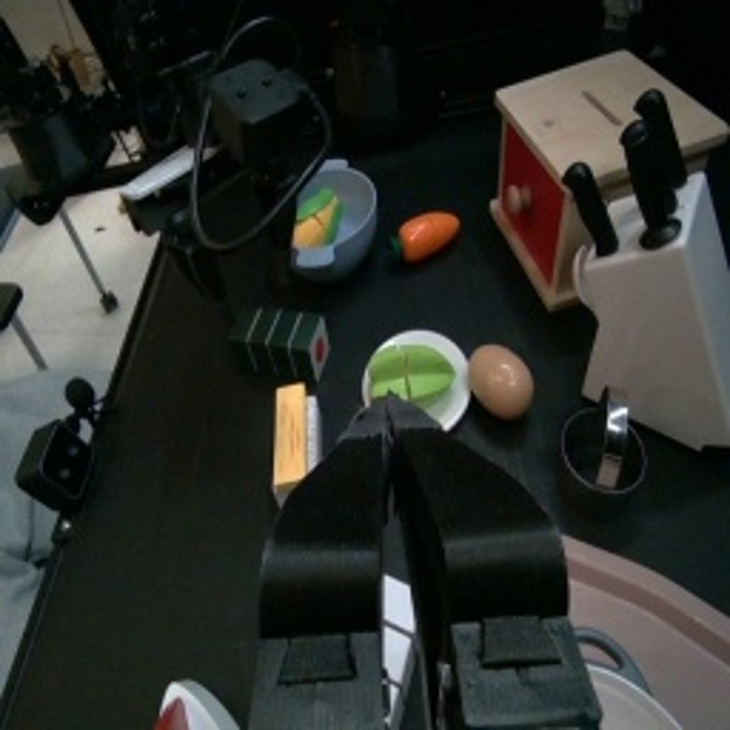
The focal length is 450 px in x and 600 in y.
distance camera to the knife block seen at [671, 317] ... 0.297 metres
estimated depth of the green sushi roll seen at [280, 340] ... 0.399 metres
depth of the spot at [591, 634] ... 0.258 metres
